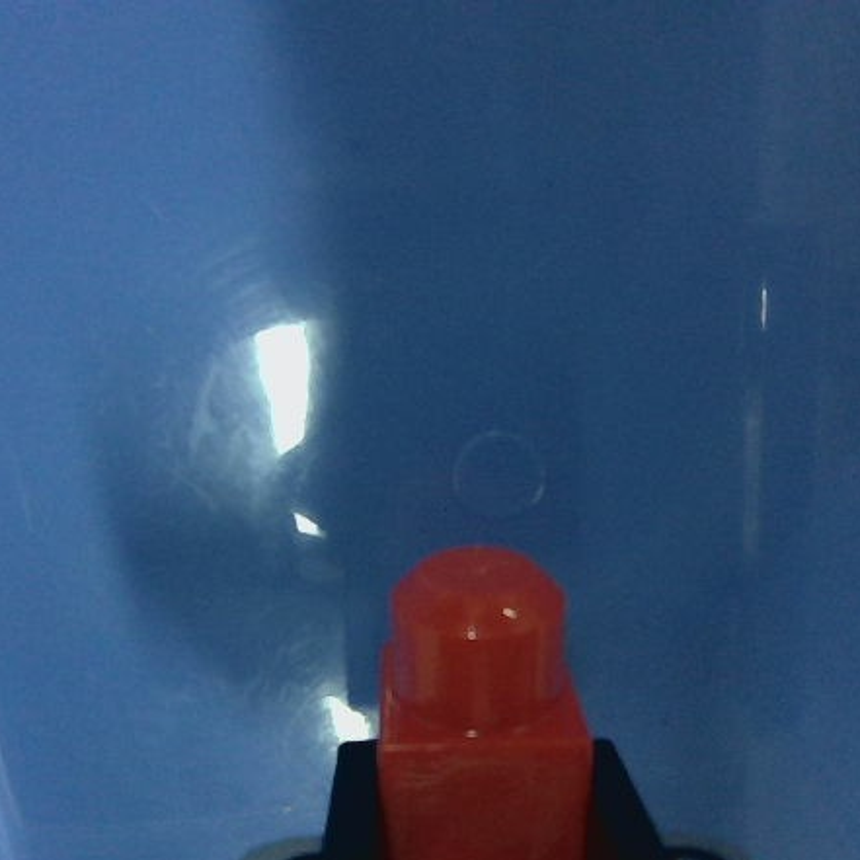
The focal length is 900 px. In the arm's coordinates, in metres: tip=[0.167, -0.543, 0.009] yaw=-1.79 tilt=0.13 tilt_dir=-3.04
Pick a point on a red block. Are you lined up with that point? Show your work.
Red block: at (478, 782)
Spot straight below the gripper: (467, 755)
Gap right in the image ~ -0.002 m
Gap up in the image ~ 0.020 m, after correcting for the viewing angle (in raw pixels, the point is below the landing spot)
Image right, in the arm's axes = (cos(yaw), sin(yaw)) = (cos(-1.79), sin(-1.79)) = (-0.217, -0.976)
Image up, in the arm's axes = (-sin(yaw), cos(yaw)) = (0.976, -0.217)
Move = gap right * image right + gap up * image up = -0.002 * (-0.217, -0.976) + 0.020 * (0.976, -0.217) = (0.020, -0.002) m
Target = tip + move = (0.167, -0.543) + (0.020, -0.002) = (0.187, -0.545) m
Distance to move = sqrt(0.020**2 + (-0.002)**2) = 0.02010 m
Lined up (within 0.02 m)? 0.02010 >= 0.02, so no
